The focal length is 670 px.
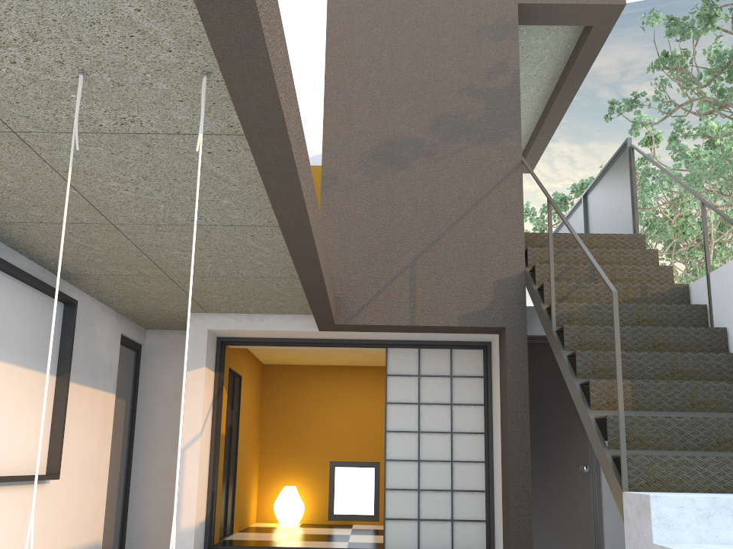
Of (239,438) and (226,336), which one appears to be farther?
(239,438)

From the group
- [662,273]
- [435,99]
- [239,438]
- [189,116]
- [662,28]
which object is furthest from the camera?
[662,28]

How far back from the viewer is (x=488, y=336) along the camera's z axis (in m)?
5.96

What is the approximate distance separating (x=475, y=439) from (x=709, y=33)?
16.8 meters

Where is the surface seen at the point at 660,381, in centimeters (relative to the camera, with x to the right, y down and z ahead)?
(176, 64, 400)

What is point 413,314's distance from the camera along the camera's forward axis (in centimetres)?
560

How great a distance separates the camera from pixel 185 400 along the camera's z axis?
5.72 m

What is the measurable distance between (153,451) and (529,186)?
48.1ft

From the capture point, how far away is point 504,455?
543cm

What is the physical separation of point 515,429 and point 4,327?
3747 millimetres

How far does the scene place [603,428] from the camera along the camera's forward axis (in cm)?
389

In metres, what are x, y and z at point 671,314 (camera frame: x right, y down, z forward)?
(2.20, 0.29, 4.86)

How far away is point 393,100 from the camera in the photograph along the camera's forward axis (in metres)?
6.14

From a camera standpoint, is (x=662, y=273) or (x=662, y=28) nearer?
(x=662, y=273)

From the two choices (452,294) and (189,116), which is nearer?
(189,116)

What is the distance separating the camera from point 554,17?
659 centimetres

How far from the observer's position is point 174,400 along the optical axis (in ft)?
21.4

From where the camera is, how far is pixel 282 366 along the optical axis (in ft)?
29.4

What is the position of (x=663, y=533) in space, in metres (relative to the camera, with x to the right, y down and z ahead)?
(1.35, 1.17, 2.97)

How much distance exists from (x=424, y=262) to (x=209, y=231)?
2.32 meters

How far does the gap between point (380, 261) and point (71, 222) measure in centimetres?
265

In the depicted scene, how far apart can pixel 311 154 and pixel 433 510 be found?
18.5 feet

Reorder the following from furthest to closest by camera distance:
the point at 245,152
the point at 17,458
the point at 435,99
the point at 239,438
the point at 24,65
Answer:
the point at 239,438 > the point at 435,99 > the point at 17,458 > the point at 245,152 > the point at 24,65
